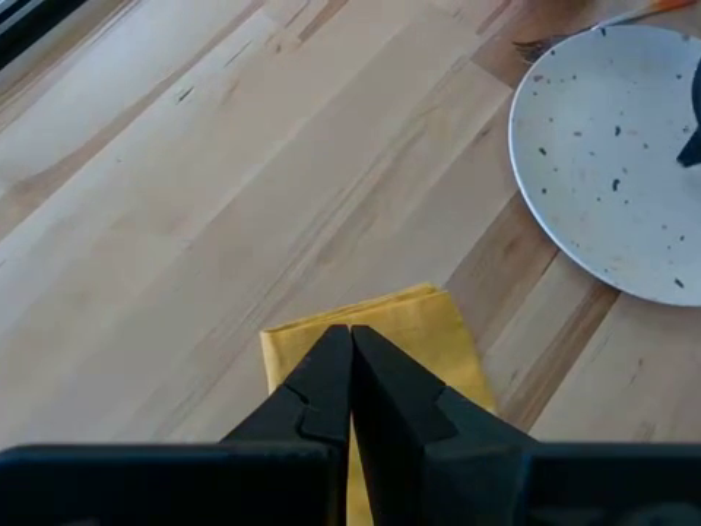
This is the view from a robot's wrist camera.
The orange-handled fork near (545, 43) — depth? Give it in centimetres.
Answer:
About 35.8 centimetres from the camera.
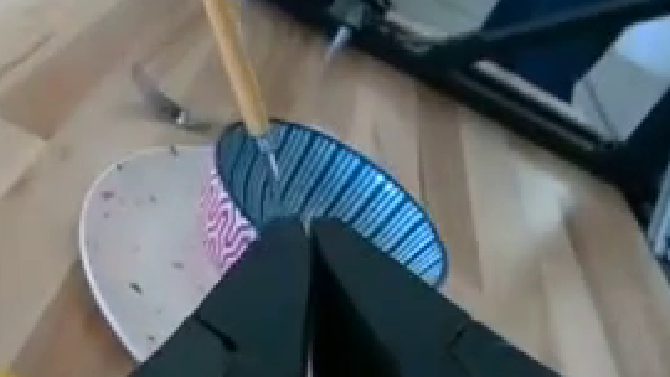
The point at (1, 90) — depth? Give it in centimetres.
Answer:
About 41.3 centimetres from the camera.
